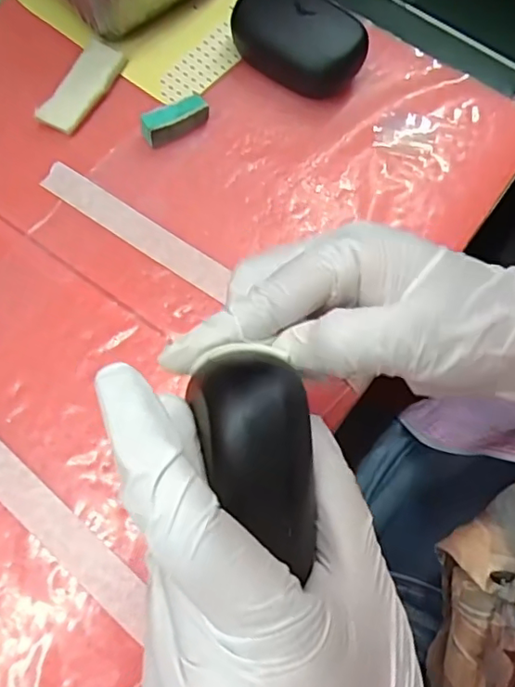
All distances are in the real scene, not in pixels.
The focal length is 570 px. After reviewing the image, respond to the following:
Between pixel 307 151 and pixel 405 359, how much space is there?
8.34 inches

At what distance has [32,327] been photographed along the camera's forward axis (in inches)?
11.98

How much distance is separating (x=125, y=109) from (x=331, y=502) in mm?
285

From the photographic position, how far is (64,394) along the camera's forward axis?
29.2 cm

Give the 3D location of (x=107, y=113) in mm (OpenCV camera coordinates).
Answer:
(-93, -142, 351)

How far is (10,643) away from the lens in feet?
0.819

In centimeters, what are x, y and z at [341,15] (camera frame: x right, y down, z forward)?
(5.2, -20.0, 34.8)

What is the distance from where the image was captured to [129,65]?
364mm

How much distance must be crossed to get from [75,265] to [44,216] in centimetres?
3.6

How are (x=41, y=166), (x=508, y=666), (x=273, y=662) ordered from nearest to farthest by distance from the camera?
(x=273, y=662)
(x=508, y=666)
(x=41, y=166)

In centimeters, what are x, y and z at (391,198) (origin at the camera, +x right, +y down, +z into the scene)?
(8.1, -8.8, 34.4)

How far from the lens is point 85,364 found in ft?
0.975

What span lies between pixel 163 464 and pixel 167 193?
237 millimetres

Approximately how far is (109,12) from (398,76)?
0.186m

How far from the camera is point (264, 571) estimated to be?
0.130 meters

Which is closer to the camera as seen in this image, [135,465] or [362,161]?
[135,465]

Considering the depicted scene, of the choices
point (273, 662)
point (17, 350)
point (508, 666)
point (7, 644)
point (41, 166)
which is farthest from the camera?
point (41, 166)

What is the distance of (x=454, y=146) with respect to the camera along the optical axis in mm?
359

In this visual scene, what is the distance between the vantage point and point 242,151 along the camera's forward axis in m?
0.348

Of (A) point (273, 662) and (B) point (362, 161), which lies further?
(B) point (362, 161)

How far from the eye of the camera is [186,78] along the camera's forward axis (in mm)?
364

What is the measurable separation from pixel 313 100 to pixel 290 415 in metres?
0.268
